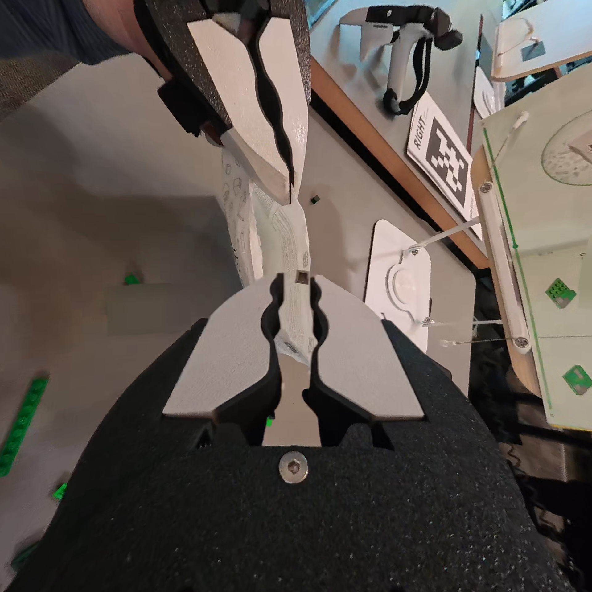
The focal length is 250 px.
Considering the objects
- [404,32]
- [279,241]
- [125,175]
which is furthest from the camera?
[404,32]

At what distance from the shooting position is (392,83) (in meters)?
0.421

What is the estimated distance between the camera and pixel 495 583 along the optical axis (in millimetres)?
37

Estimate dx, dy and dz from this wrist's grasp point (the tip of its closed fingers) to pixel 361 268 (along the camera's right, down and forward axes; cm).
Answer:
(10.7, -3.6, 26.5)

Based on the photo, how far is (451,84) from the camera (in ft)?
2.105

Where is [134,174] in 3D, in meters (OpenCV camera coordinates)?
(-0.165, -0.124, 0.254)

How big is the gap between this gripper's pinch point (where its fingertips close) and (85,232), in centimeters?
21.2

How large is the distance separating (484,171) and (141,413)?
1.400 feet

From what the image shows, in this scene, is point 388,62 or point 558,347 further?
point 388,62

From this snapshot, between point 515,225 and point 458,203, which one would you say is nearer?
point 515,225

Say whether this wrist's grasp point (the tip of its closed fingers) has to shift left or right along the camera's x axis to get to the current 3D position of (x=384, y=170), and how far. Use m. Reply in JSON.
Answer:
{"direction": "right", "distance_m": 0.177}

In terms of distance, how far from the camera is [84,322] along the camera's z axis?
21.3 centimetres

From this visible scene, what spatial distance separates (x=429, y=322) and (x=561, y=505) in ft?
5.433

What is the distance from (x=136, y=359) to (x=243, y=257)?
15.1cm

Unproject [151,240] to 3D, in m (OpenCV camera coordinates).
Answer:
(-0.146, -0.056, 0.252)

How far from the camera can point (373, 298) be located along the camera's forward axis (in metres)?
0.407

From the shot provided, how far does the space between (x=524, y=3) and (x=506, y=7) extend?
223mm

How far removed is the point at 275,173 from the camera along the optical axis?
150 mm

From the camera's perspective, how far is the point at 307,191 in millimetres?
374

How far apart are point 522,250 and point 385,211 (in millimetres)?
229

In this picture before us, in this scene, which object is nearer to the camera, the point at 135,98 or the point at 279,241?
the point at 279,241

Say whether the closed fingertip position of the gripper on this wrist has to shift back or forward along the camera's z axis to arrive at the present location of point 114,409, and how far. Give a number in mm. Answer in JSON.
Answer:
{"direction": "back", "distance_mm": 80}

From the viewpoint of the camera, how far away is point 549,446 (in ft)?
7.969

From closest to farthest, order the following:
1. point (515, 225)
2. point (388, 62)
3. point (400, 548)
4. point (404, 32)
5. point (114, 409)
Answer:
point (400, 548), point (114, 409), point (515, 225), point (404, 32), point (388, 62)

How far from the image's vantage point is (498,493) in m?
0.049

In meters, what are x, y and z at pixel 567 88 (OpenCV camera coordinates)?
(0.304, -0.233, 0.278)

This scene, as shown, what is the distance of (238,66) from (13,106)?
24.1cm
